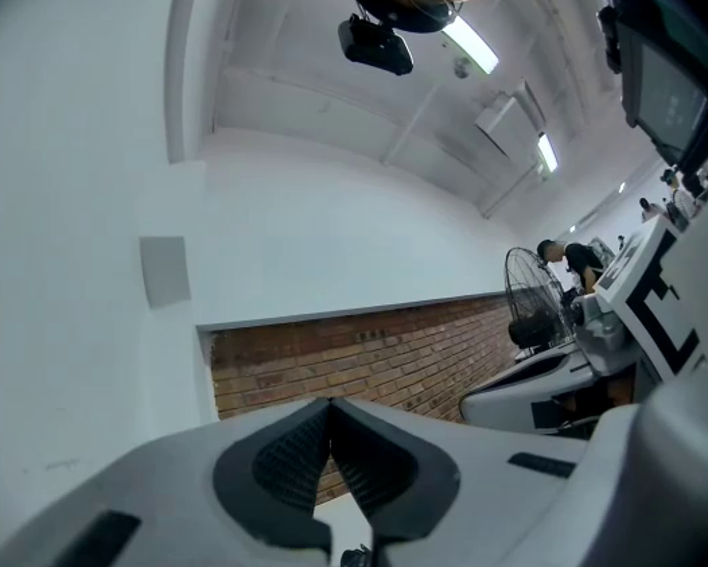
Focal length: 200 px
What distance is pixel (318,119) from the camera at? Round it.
about 158 cm
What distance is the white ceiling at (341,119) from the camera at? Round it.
about 166 cm
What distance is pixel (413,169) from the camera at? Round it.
about 247 cm
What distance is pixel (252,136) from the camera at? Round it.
about 139 cm
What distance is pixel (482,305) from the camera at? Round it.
about 190 cm
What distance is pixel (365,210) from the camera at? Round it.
about 145 cm
